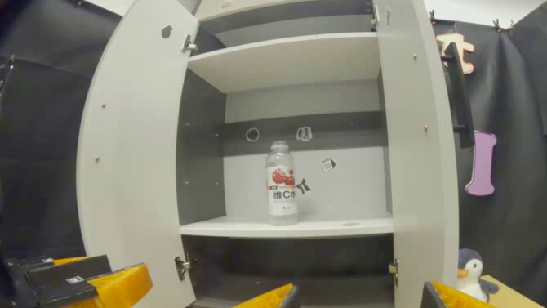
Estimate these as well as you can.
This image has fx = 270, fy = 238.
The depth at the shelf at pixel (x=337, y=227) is 46.6 cm.
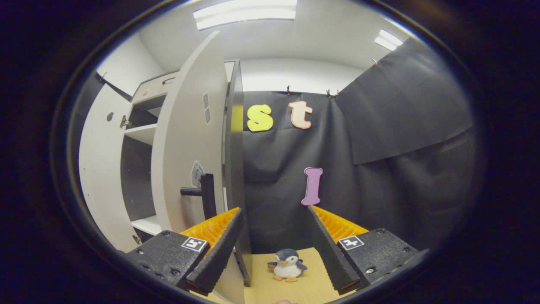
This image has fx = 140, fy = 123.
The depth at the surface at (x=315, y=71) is 112.4 cm.
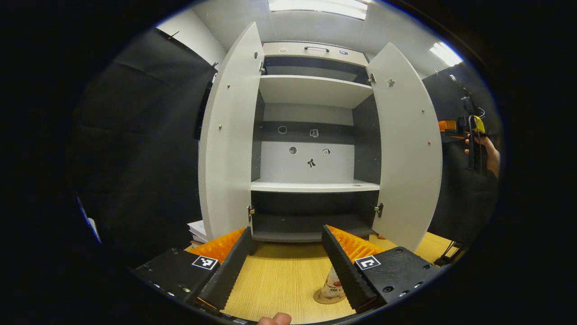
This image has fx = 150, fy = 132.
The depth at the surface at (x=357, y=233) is 42.1 cm.
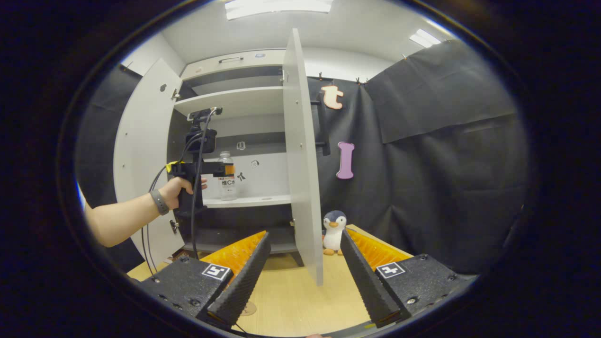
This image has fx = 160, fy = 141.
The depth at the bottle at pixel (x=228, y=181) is 52.5 cm.
